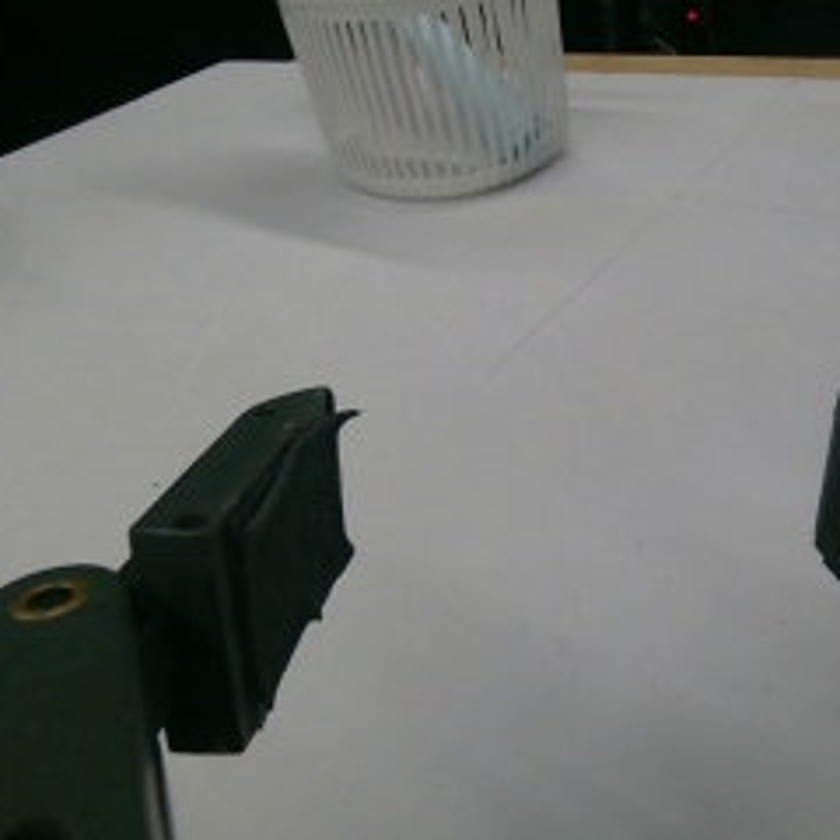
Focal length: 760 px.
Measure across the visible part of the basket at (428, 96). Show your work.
Actual size ≈ 11.8 cm
Opposite edges: (313, 99), (565, 99)
Size in the image = 565 − 313 = 252 px
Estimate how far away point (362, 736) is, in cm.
15.7
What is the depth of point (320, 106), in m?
0.362
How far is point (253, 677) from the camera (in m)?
0.076
